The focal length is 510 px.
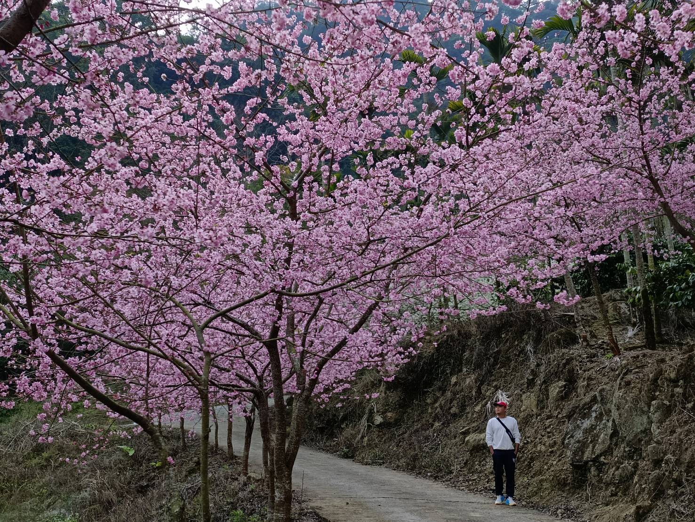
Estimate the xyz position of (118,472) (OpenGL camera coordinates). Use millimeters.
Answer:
(-6724, -6205, -14938)

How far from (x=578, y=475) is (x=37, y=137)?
30.0 ft

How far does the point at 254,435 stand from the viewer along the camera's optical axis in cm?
1939

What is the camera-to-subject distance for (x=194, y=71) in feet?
17.4

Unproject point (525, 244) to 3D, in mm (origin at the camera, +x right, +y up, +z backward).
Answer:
(2748, 258, -7848)

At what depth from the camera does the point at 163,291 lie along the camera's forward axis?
595cm

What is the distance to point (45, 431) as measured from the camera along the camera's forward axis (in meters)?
8.09

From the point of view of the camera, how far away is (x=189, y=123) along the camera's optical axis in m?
6.41

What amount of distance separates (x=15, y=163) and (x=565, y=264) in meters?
8.16

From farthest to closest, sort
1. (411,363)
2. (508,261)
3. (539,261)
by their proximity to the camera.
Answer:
(411,363), (539,261), (508,261)

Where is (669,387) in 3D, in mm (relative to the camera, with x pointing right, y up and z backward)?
(4474, -1747, -7051)

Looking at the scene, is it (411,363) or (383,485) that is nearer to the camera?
(383,485)

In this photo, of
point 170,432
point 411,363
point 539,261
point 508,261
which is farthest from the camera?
point 170,432

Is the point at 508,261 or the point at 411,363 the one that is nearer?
the point at 508,261

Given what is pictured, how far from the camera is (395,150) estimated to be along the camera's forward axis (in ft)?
30.9

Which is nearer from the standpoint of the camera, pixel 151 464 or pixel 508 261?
pixel 508 261

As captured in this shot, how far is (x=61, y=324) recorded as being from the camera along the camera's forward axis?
762 cm

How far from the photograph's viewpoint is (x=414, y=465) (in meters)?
11.9

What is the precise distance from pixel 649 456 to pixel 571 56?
270 inches

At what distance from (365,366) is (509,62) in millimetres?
7335

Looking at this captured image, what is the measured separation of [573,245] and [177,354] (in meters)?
7.00

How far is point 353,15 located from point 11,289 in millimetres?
6266

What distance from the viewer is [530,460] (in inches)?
356
